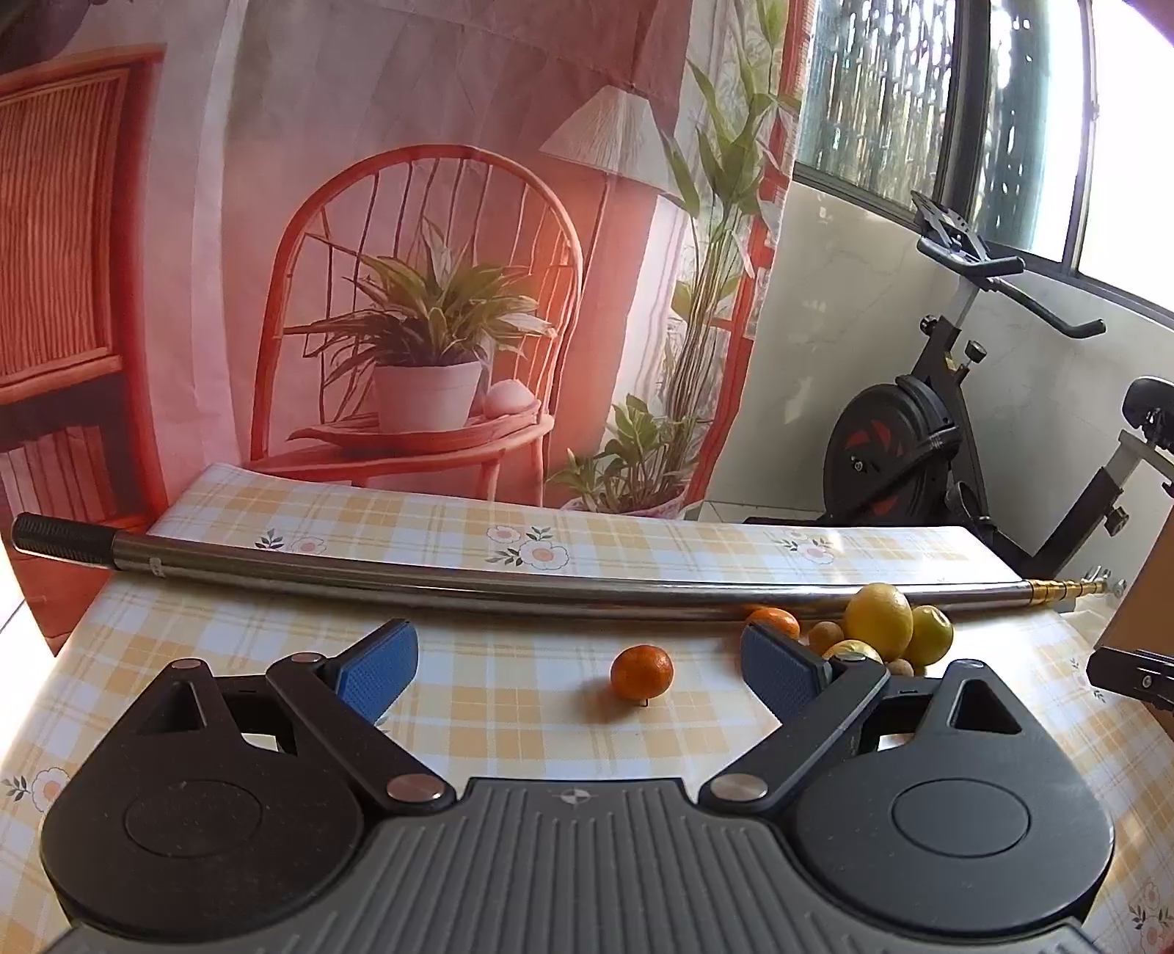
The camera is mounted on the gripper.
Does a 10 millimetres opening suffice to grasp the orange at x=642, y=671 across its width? No
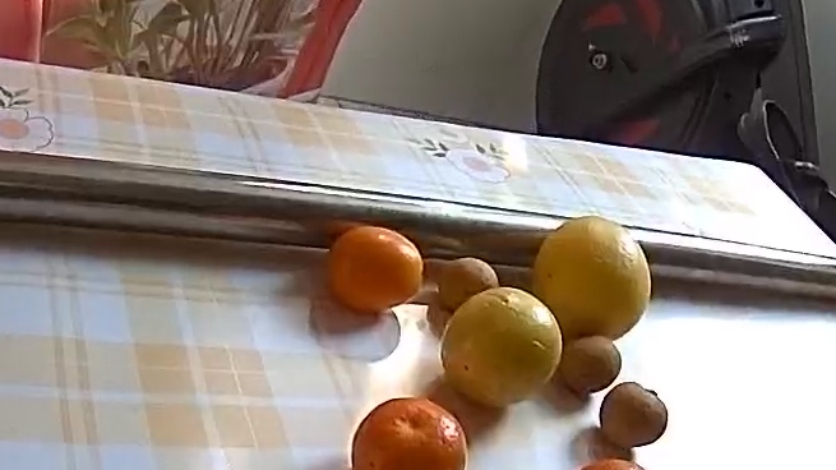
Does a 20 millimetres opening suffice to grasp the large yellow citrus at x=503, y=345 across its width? No
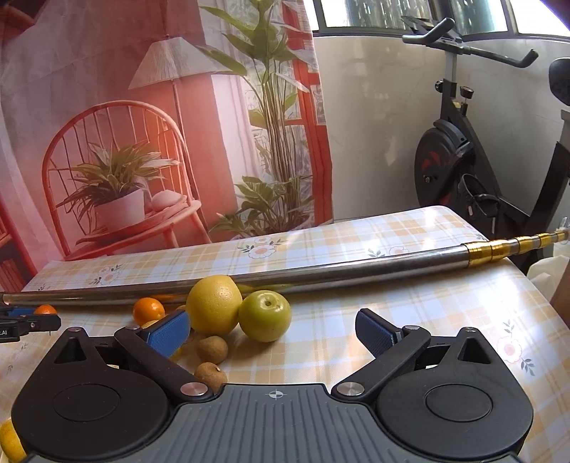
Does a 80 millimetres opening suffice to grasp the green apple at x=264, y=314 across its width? Yes
